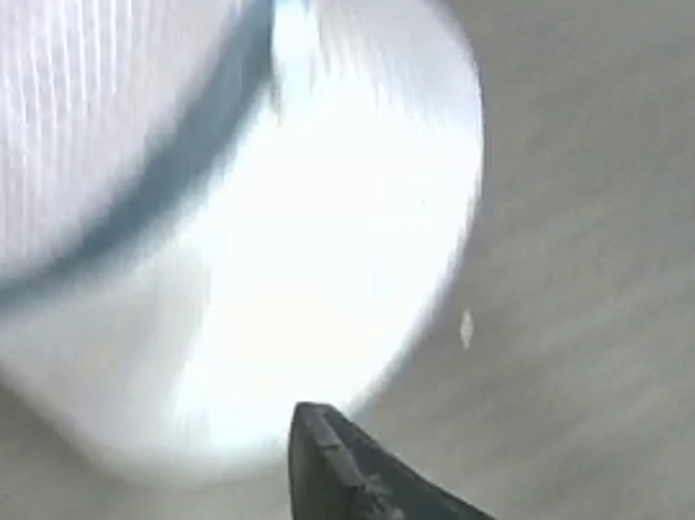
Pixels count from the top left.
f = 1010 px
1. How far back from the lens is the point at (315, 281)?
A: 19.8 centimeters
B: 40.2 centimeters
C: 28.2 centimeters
A: 19.8 centimeters
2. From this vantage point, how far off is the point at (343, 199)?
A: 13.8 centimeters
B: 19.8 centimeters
B: 19.8 centimeters
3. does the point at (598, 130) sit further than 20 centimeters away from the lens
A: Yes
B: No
A: Yes
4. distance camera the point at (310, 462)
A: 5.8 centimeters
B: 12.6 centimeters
B: 12.6 centimeters
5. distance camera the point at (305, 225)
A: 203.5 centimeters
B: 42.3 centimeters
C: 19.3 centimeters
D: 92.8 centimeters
C: 19.3 centimeters
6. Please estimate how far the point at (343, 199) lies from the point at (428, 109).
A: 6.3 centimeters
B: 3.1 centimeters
B: 3.1 centimeters
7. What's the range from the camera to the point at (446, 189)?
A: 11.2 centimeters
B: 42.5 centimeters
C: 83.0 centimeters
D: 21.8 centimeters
D: 21.8 centimeters
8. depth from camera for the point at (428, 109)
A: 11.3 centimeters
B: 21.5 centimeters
B: 21.5 centimeters
